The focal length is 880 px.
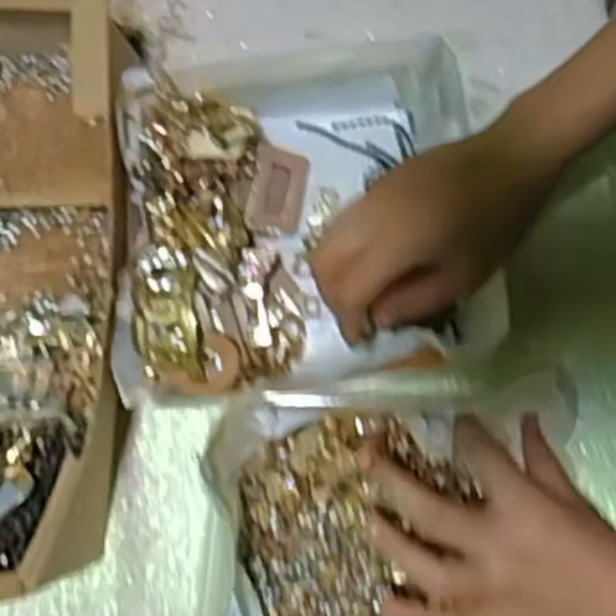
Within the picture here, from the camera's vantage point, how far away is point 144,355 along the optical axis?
0.487 metres

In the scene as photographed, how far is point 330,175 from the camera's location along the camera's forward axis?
56.1 cm

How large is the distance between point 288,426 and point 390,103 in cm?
21.2

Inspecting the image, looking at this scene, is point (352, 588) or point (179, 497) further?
point (179, 497)

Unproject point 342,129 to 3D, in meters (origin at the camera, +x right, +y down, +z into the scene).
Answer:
(0.022, -0.116, 0.563)

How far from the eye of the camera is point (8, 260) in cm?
57.1

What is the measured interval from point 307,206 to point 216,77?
0.108 m

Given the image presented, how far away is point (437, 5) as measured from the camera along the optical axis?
0.572 metres

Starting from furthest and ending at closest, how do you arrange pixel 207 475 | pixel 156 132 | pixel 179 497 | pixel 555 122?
pixel 179 497 → pixel 156 132 → pixel 207 475 → pixel 555 122

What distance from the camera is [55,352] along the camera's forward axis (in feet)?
1.727

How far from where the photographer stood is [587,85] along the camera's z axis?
1.319 ft

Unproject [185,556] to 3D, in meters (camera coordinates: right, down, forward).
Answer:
(-0.071, 0.144, 0.555)

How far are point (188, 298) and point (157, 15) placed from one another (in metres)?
0.221

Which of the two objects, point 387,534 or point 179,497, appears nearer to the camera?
point 387,534

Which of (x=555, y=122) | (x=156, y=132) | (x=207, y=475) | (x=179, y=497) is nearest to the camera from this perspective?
(x=555, y=122)

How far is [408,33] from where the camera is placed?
574 millimetres

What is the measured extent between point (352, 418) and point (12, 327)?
204 mm

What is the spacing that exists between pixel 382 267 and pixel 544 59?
24.3 cm

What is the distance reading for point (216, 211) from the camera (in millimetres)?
515

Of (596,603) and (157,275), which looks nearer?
(596,603)

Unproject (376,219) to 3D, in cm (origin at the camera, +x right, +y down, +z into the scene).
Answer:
(3.2, -4.2, 40.8)

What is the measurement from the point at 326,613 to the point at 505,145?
266mm

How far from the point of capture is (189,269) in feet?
1.588
